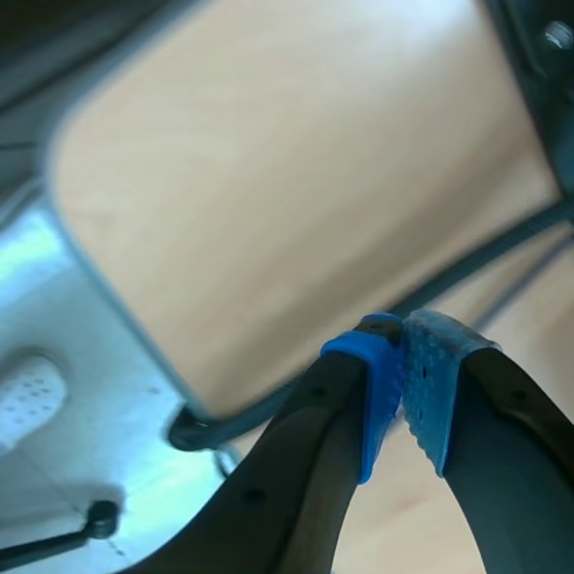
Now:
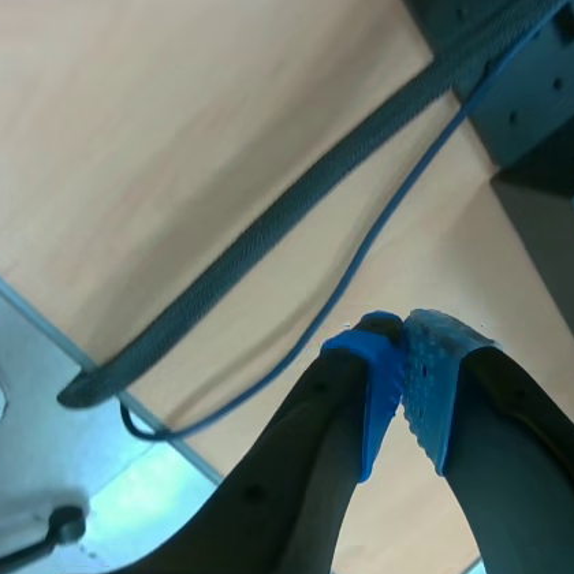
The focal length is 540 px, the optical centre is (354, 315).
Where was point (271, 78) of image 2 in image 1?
[407, 186]
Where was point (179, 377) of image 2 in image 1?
hidden
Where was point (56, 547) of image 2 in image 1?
[90, 539]
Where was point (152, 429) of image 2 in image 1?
hidden
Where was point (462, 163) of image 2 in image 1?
[566, 277]
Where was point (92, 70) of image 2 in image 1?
[256, 165]
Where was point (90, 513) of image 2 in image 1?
[125, 511]
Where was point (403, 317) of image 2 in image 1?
hidden
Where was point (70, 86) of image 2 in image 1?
[235, 176]
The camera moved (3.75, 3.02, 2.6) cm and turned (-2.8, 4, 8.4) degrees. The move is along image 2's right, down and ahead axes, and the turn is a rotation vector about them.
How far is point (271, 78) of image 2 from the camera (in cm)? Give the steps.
Same point in image 1: (407, 186)
Lens distortion: small
Corrected for the turn = (407, 186) rotated by (2.8, -4, -8.4) degrees = (348, 155)
Parallax in x = 348 - 271 = 77 px
Pixels from centre = 348 - 354 = -6 px
Depth = (focal length * move right - pixels from centre * move ahead) / parallax = (540 * 3.75 - (-6) * 2.6) / 77 = (2025 - (-15.6)) / 77 = 2040.6 / 77 = 26.5 cm
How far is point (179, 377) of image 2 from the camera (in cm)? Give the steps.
Same point in image 1: hidden, so can't triangulate
Depth ≈ 29.4 cm
